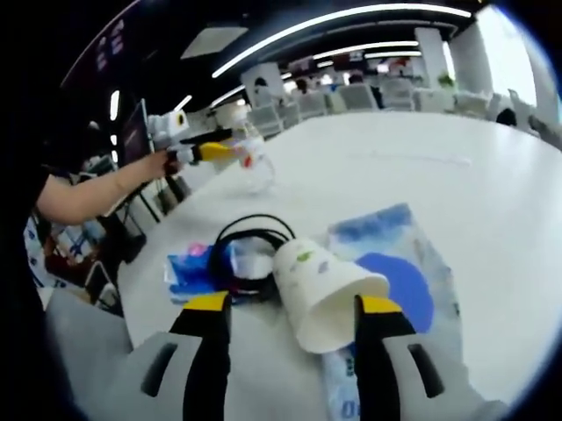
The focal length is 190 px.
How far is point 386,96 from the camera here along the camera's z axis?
2.159 metres

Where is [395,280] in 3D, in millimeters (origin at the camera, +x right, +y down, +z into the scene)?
(94, 59, 139)

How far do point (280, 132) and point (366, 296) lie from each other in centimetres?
302.5

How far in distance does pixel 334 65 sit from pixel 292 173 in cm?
322.4

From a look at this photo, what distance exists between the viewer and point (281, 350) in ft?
0.439

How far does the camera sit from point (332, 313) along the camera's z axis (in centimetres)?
9.7

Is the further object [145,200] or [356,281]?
[145,200]

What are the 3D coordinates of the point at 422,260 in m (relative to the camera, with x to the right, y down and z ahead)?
(0.128, 0.045, 0.141)

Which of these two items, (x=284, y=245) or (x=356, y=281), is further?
(x=284, y=245)

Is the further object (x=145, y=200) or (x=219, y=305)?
(x=145, y=200)

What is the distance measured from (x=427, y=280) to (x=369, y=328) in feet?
0.343

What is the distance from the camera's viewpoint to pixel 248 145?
0.321 m

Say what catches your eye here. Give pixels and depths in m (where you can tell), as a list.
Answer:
- blue disc [395, 285]: 0.135 m
- smaller blue packet [188, 267]: 0.231 m
- paper cup [322, 285]: 0.096 m
- bottle [257, 167]: 0.345 m
- coiled black cable [241, 251]

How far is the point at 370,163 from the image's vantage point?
351 mm

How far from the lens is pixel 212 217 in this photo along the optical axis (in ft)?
1.220

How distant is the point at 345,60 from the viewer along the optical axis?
223.6 cm

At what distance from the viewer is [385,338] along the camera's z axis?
0.186 ft

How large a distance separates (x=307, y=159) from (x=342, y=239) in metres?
0.316
